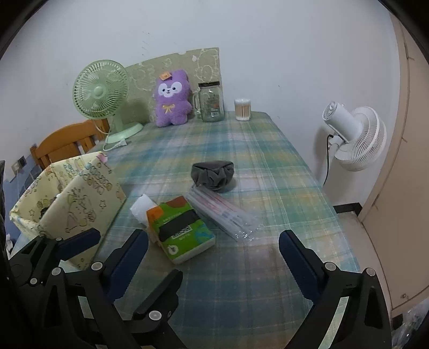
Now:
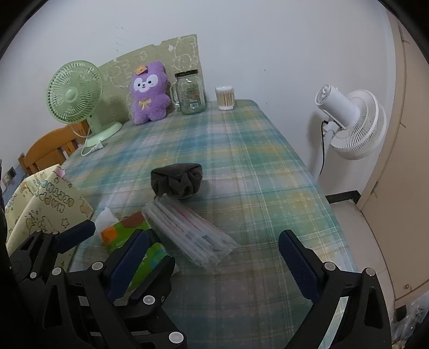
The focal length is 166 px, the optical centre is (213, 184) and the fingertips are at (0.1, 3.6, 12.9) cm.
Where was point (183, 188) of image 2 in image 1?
[219, 179]
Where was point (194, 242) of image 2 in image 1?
[230, 219]
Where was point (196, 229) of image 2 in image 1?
[231, 210]
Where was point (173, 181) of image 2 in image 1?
[212, 173]
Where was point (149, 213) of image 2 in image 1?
[190, 198]
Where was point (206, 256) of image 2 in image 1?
[240, 229]
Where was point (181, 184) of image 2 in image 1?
[218, 176]
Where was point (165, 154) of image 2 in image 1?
[192, 154]
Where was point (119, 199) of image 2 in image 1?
[152, 189]
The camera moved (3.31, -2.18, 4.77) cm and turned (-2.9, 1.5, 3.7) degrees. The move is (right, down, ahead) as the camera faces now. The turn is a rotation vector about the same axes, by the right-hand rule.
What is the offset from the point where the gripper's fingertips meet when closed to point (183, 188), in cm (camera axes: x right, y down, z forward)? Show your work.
Same point in image 1: (219, 179)
Lens distortion: small
Without the rotation = (219, 179) rotated by (2.9, -1.5, -3.7) degrees = (214, 170)
Parallax in x = 214 - 183 = 31 px
Pixels from centre = 214 - 213 = 1 px
Depth = (focal length * move right - pixels from centre * move ahead) / parallax = (166 * 3.31 - 1 * 4.77) / 31 = (549.46 - 4.77) / 31 = 544.69 / 31 = 17.6 cm
Right of the camera = (x - centre x) * depth / focal length = (183 - 213) * 17.6 / 166 = -3.2 cm
Down from the camera = (y - centre y) * depth / focal length = (188 - 184) * 17.6 / 166 = 0.4 cm
Offset = (right, down, depth) - fingertips = (-3.2, 0.4, 17.6) - (0.1, 3.6, 12.9) = (-3.3, -3.2, 4.7) cm
Would closing now pinch that exact spot? no
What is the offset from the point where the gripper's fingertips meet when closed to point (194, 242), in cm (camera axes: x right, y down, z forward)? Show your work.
Same point in image 1: (230, 219)
Lens distortion: small
Without the rotation = (230, 219) rotated by (2.9, -1.5, -3.7) degrees = (227, 209)
Parallax in x = 227 - 194 = 33 px
Pixels from centre = 227 - 213 = 14 px
Depth = (focal length * move right - pixels from centre * move ahead) / parallax = (166 * 3.31 - 14 * 4.77) / 33 = (549.46 - 66.78) / 33 = 482.68 / 33 = 14.6 cm
Right of the camera ~ -1.7 cm
Down from the camera ~ 5.3 cm
Offset = (right, down, depth) - fingertips = (-1.7, 5.3, 14.6) - (0.1, 3.6, 12.9) = (-1.8, 1.7, 1.7) cm
Would closing now pinch that exact spot? no
